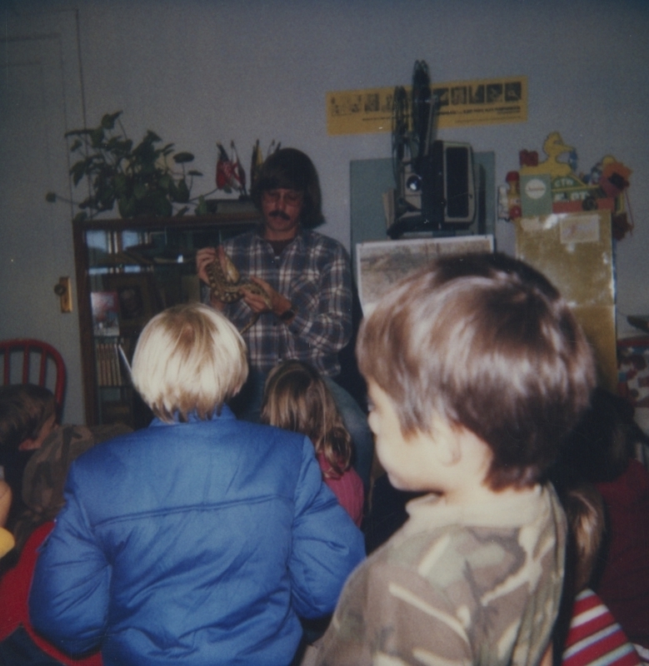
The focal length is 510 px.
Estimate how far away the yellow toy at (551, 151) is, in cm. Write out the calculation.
Edge pixels: (520, 151), (570, 151)
Physical size ≈ 28.7 cm
Apparent size = 570 - 520 = 50 px
Distance from the camera = focal length × physical size / apparent size = 510 × 28.7 / 50 = 292.7 cm
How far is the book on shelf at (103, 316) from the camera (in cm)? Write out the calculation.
Edge pixels: (103, 291), (106, 336)
Physical size ≈ 26.8 cm
Apparent size = √((106 - 103)² + (336 - 291)²) = 45 px
Distance from the camera = focal length × physical size / apparent size = 510 × 26.8 / 45 = 303.7 cm
